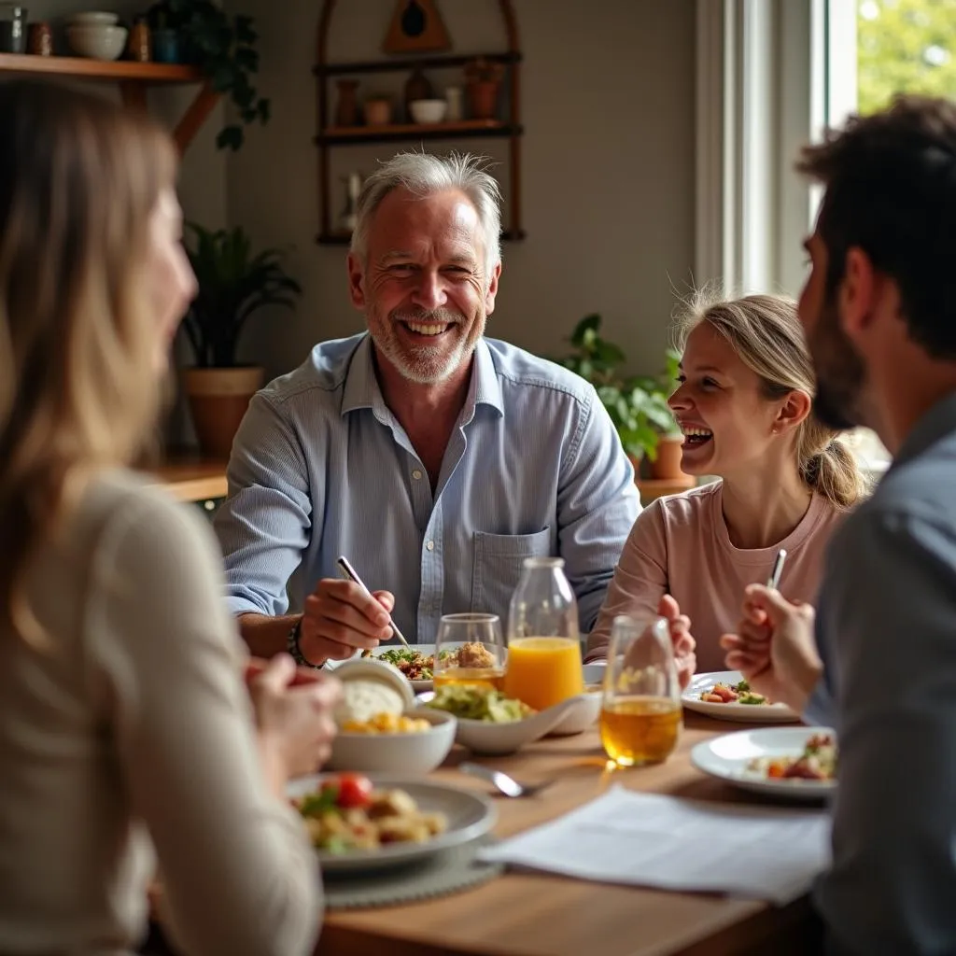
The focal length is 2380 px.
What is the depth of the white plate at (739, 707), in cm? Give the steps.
Edge pixels: (681, 700), (799, 718)
Physical span ≈ 12.3 cm
Span in pixels = sqrt((799 - 681)^2 + (718 - 700)^2) = 119 px
Depth = focal length * physical span / span in pixels = 2380 * 12.3 / 119 = 246.0 cm
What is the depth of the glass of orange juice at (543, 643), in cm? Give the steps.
Edge pixels: (544, 558), (543, 710)
Physical span ≈ 15.6 cm
Span in pixels = sqrt((544 - 543)^2 + (710 - 558)^2) = 152 px
Depth = focal length * physical span / span in pixels = 2380 * 15.6 / 152 = 244.3 cm
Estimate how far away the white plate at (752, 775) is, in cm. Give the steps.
Edge pixels: (701, 742), (831, 738)
Physical span ≈ 12.7 cm
Span in pixels = sqrt((831 - 701)^2 + (742 - 738)^2) = 130 px
Depth = focal length * physical span / span in pixels = 2380 * 12.7 / 130 = 232.5 cm
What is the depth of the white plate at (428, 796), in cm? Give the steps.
Edge pixels: (292, 799), (490, 799)
Physical span ≈ 17.8 cm
Span in pixels = 490 - 292 = 198 px
Depth = focal length * physical span / span in pixels = 2380 * 17.8 / 198 = 214.0 cm
